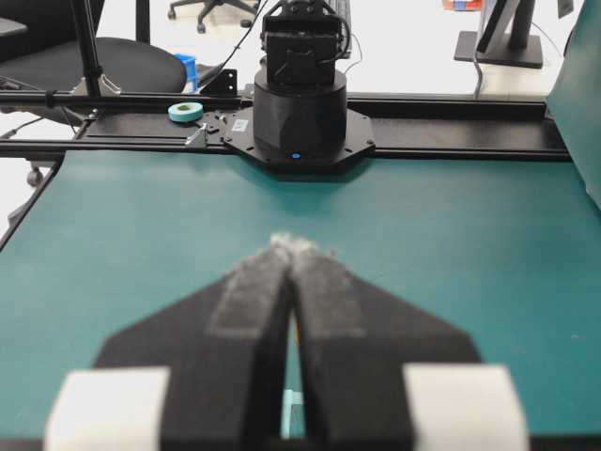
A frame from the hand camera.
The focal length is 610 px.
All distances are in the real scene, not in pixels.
Question: How far is pixel (x=120, y=179) away from pixel (x=563, y=347)? Roughly is fine.
Answer: 0.46 m

Question: What depth would a depth sensor at the camera report for pixel (x=161, y=98)? Roughly is fine.
Answer: 0.81 m

Question: How far into the scene is pixel (x=579, y=82), counting from the camera? Roughly is fine.
Answer: 0.70 m

Question: dist pixel (x=420, y=236) to pixel (x=579, y=82)? Roughly is fine.
Answer: 0.30 m

Question: Say how far pixel (x=370, y=176) is from pixel (x=377, y=251). Roughly is fine.
Answer: 0.15 m

Question: depth check: pixel (x=377, y=251) vs pixel (x=120, y=179), which is farther
Answer: pixel (x=120, y=179)

